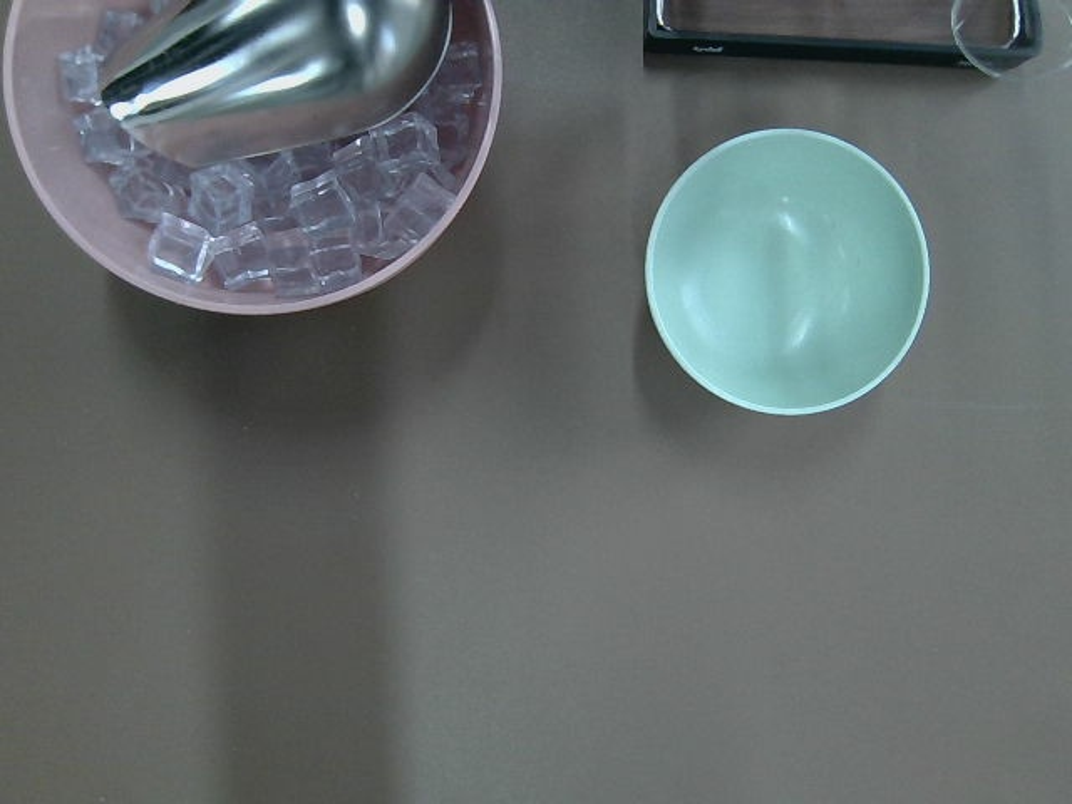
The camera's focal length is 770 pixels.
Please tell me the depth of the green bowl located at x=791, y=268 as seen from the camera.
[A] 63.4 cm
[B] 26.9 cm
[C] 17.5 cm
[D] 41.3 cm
[D] 41.3 cm
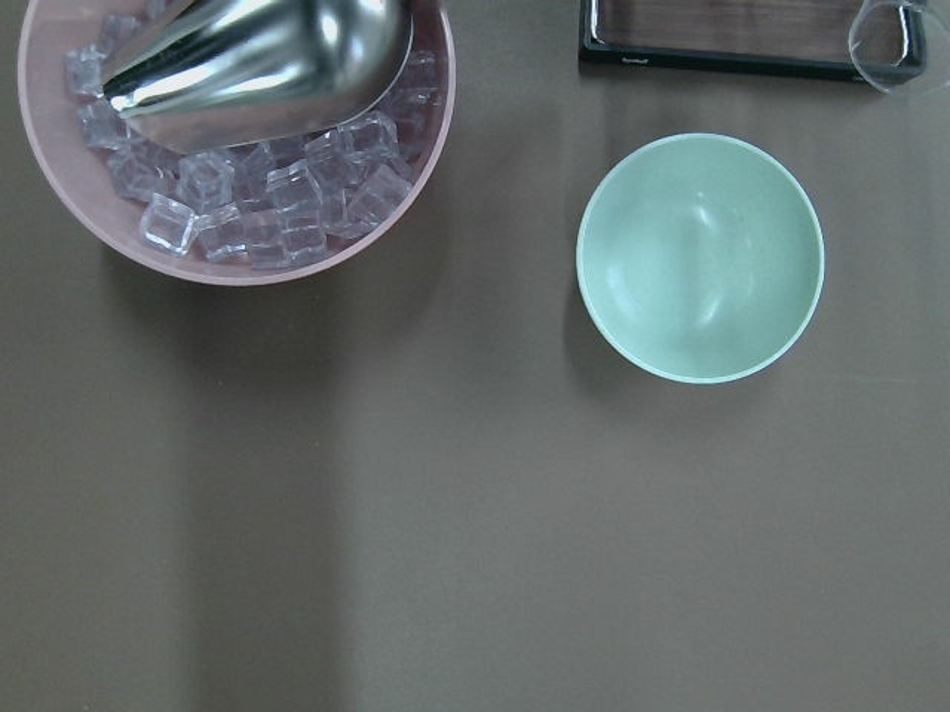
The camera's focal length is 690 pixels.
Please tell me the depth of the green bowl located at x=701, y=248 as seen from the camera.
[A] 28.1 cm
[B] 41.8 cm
[B] 41.8 cm
